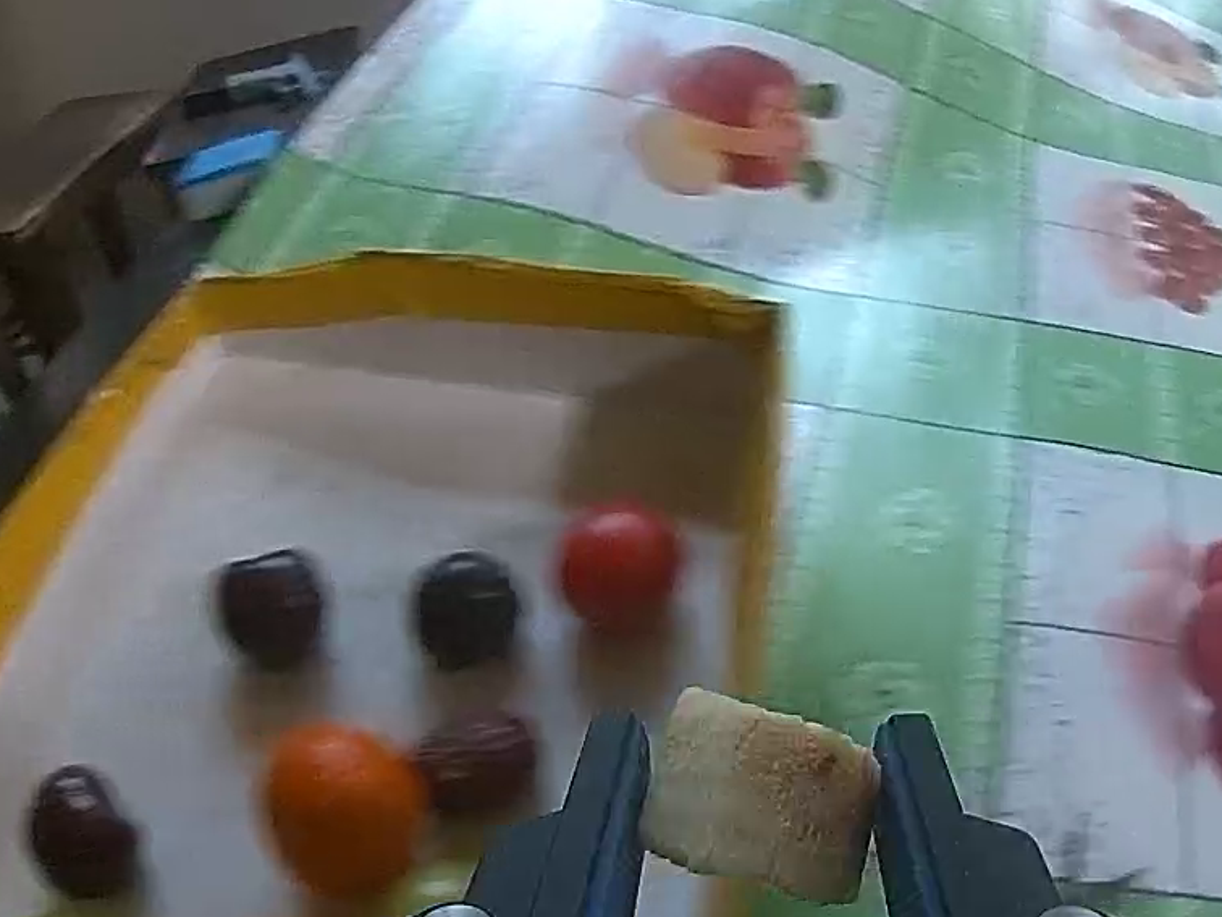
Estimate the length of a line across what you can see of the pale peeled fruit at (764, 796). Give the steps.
Real size ≈ 1.9 cm
Opposite edges: (744, 877), (785, 715)
Apparent size = √((785 − 744)² + (877 − 715)²) = 167 px
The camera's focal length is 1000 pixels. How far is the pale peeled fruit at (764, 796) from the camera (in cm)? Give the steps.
Distance = focal length × real size / apparent size = 1000 × 1.9 / 167 = 11.4 cm
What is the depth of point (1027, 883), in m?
0.085
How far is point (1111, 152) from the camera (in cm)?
41.8
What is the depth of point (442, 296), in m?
0.267
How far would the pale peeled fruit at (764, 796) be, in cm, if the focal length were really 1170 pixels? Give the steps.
Distance = focal length × real size / apparent size = 1170 × 1.9 / 167 = 13.3 cm
